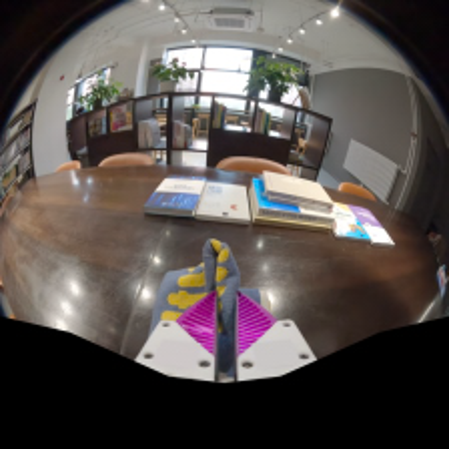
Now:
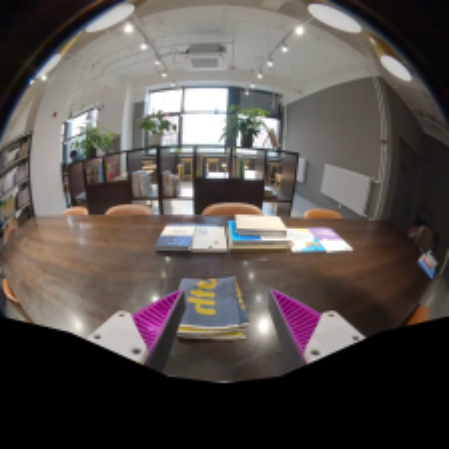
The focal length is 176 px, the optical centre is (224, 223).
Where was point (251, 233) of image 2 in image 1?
[286, 200]
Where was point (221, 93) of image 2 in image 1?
[245, 54]
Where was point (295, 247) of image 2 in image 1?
[338, 229]
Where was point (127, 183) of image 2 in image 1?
[132, 133]
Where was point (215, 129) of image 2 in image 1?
[236, 87]
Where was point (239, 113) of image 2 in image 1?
[268, 66]
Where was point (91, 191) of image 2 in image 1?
[92, 144]
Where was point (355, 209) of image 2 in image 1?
[378, 193]
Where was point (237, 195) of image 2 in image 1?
[259, 153]
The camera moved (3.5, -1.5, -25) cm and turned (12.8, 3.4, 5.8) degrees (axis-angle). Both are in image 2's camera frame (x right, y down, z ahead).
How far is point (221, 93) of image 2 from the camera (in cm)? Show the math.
Match in image 1: (245, 54)
Lens distortion: too large to triangulate
Depth ≈ 469.2 cm
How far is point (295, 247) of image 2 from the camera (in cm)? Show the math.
Match in image 1: (338, 229)
Lens distortion: too large to triangulate
Depth ≈ 75.8 cm
